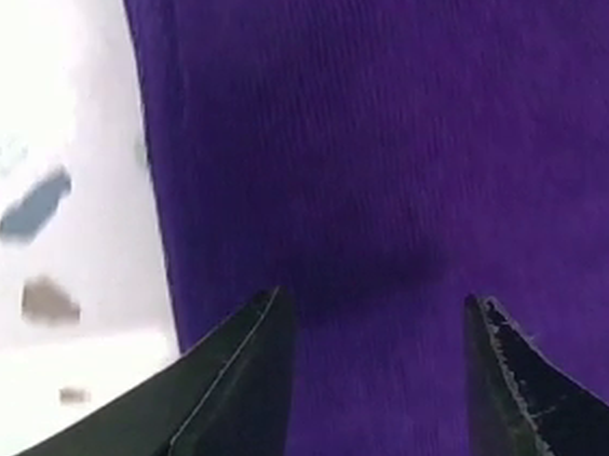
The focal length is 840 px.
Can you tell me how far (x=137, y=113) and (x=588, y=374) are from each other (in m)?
0.111

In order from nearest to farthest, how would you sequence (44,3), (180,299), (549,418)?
(549,418)
(44,3)
(180,299)

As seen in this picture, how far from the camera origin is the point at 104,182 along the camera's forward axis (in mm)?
154

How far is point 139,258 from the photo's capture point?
6.40 inches

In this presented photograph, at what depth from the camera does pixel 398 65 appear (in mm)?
147

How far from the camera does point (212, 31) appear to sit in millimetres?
141

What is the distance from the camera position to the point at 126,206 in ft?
0.516

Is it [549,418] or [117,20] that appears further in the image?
[117,20]

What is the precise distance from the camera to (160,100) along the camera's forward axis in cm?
14.7

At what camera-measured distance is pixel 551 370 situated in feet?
0.339

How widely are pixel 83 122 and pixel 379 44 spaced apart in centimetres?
5.2

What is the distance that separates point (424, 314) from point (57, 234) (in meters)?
0.072

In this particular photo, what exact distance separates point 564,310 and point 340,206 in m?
0.055

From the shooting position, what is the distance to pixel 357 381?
17.7 centimetres

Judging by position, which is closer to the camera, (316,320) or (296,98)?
(296,98)

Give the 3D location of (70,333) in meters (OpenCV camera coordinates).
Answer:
(-0.044, 0.020, 0.169)

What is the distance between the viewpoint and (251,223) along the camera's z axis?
15.8 centimetres

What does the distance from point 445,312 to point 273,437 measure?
0.058 metres

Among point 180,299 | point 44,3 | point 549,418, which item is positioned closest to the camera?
point 549,418

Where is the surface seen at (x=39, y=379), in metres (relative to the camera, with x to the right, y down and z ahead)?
(-0.050, 0.029, 0.172)

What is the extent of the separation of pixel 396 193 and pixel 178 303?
47 millimetres

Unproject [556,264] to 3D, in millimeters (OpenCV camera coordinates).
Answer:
(52, 8, 169)

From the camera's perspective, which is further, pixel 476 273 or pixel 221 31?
pixel 476 273
